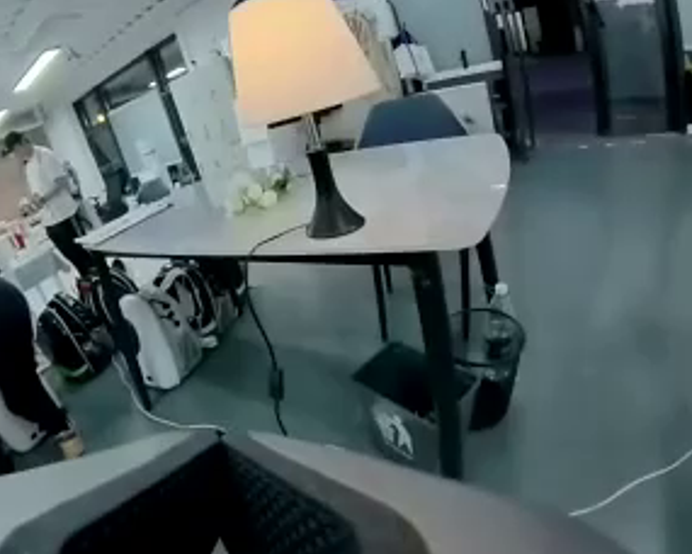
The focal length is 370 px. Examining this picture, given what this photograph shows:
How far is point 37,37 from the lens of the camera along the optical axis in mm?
2444

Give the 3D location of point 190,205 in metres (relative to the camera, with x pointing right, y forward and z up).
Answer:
(-0.462, 1.028, 0.220)

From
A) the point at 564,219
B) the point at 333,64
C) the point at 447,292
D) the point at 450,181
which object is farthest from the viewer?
the point at 564,219

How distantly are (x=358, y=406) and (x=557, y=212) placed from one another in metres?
1.67

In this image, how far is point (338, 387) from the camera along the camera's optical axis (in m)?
1.27

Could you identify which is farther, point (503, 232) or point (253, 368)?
point (503, 232)

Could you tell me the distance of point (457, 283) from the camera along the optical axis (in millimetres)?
1712

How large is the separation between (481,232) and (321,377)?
3.178 feet

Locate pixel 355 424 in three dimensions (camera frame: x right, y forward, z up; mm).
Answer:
(44, 1128, -450)

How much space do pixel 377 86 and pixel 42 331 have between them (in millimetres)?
1728

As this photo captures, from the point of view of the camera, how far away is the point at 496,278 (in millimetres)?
1105

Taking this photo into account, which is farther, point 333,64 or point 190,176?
point 190,176

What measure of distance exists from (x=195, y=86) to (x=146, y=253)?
135.35 inches

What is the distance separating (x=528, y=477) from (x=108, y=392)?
5.233 feet

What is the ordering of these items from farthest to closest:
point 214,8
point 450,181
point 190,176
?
point 190,176 → point 214,8 → point 450,181

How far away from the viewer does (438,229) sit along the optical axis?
1.722 feet

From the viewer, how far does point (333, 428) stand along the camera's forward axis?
112.1cm

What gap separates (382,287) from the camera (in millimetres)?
1395

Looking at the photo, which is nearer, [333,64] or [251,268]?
[333,64]

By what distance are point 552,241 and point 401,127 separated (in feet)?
3.30

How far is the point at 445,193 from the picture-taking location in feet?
2.10

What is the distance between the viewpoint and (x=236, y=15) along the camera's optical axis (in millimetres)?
407

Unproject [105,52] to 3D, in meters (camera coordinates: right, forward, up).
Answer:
(-3.007, 3.633, 3.059)
